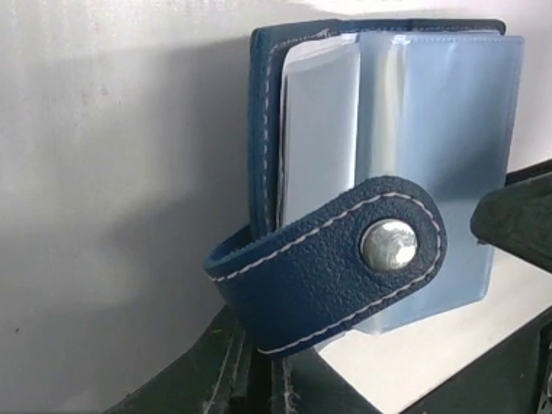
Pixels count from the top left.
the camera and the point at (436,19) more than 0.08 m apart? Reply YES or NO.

YES

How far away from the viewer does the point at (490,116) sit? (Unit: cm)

I'd estimate 18 cm.

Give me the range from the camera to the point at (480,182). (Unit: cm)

About 18 cm from the camera.

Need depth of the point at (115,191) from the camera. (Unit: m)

It's 0.13 m away.

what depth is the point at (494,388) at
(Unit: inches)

The point at (494,388) sits about 12 in away.

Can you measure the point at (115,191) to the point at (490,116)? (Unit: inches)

Close to 5 in.

